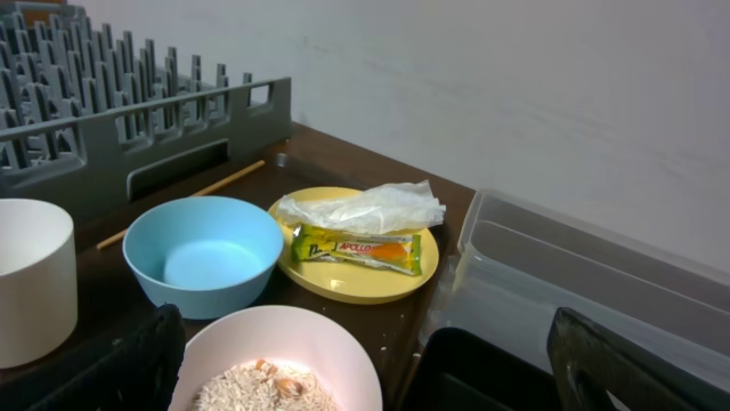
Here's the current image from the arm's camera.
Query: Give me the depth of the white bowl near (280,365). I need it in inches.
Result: About 9.9 in
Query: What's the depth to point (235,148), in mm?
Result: About 514 mm
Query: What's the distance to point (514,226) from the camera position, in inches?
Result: About 14.5 in
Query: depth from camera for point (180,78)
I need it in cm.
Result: About 69.7 cm
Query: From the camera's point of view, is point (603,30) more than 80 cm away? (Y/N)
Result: N
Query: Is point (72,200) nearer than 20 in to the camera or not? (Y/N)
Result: Y
